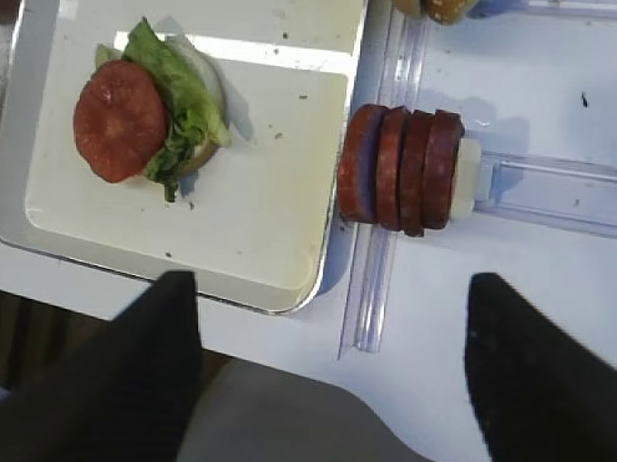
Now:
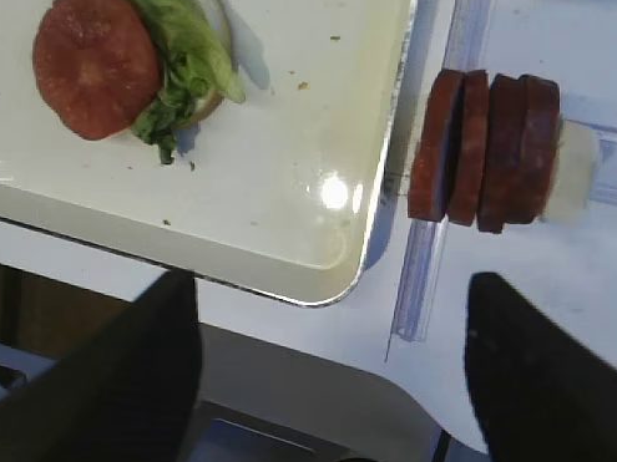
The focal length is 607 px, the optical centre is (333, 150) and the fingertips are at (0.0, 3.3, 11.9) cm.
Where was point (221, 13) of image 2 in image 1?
[217, 82]
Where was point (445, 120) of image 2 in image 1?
[365, 135]
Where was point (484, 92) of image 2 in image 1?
[398, 118]
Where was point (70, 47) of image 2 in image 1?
[101, 109]
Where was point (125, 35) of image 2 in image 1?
[142, 96]
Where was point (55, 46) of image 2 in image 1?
[90, 109]
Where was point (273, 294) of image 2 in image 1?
[247, 303]
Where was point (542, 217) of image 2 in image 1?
[450, 216]
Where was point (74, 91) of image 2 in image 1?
[101, 142]
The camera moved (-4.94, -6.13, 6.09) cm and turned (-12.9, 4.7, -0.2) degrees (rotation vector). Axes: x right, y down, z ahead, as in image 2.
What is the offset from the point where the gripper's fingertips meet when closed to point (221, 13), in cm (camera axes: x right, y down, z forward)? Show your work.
Match in image 1: (217, 82)
Lens distortion: small
Corrected for the turn = (217, 82) rotated by (12.9, -4.7, 0.2) degrees = (157, -66)
Parallax in y = -66 - 13 = -79 px
Pixels from centre = -66 - 150 = -216 px
Depth = (focal length * move down - pixels from centre * move ahead) / parallax = (607 * (-6.13) - (-216) * 6.09) / (-79) = (-3720.91 - (-1315.44)) / (-79) = -2405.47 / (-79) = 30.4 cm
Right of the camera = (x - centre x) * depth / focal length = (221 - 333) * 30.4 / 607 = -5.6 cm
Down from the camera = (y - centre y) * depth / focal length = (13 - 150) * 30.4 / 607 = -6.9 cm
Offset = (right, down, depth) - fingertips = (-5.6, -6.9, 30.4) - (0.0, 3.3, 11.9) = (-5.6, -10.2, 18.5) cm
Between the fingers? no
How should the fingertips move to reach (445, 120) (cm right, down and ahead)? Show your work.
Match in image 1: (365, 135)
Lens distortion: small
Corrected for the turn = (365, 135) rotated by (12.9, -4.7, 0.2) degrees = (315, -5)
Parallax in x = 315 - 445 = -130 px
Pixels from centre = 315 - 333 = -18 px
Depth = (focal length * move right - pixels from centre * move ahead) / parallax = (607 * (-4.94) - (-18) * 6.09) / (-130) = (-2998.58 - (-109.62)) / (-130) = -2888.96 / (-130) = 22.2 cm
Right of the camera = (x - centre x) * depth / focal length = (445 - 333) * 22.2 / 607 = 4.1 cm
Down from the camera = (y - centre y) * depth / focal length = (120 - 150) * 22.2 / 607 = -1.1 cm
Offset = (right, down, depth) - fingertips = (4.1, -1.1, 22.2) - (0.0, 3.3, 11.9) = (4.1, -4.4, 10.3) cm
Between the fingers? no
